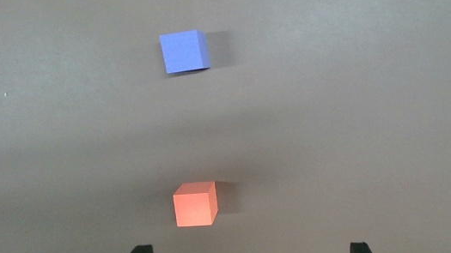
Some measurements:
[request] If someone slid the blue block at (185, 51) over to the orange block at (195, 199), would it travel up or down in the frame?
A) up
B) down
[reply] B) down
[request] left or right: gripper position relative to the orange block at (195, 199) in the image?
A) right
B) left
[reply] A) right
[request] would sliding the gripper to the right take it further from the blue block at (185, 51)?
A) No
B) Yes
[reply] B) Yes
